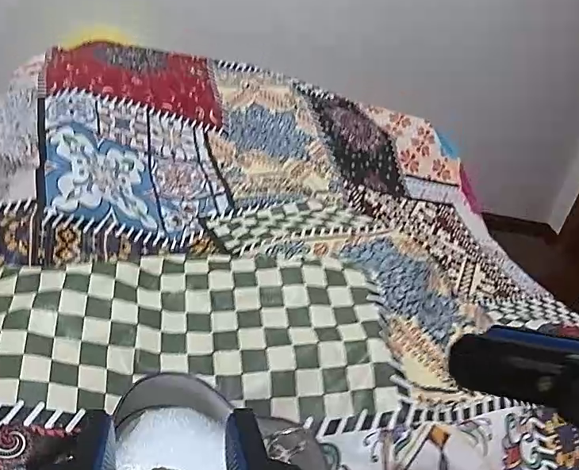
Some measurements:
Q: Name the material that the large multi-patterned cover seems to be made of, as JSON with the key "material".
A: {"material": "fabric"}
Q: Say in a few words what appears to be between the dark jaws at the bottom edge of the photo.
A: a whitish, rounded object
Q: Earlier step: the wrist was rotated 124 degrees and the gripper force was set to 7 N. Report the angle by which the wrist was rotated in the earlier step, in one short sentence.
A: The wrist was rotated 124 degrees.
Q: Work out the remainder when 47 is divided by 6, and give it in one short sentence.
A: The remainder is 5.
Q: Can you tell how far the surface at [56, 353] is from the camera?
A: Maybe 8.7 inches.
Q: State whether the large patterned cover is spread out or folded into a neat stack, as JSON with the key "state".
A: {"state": "spread out"}
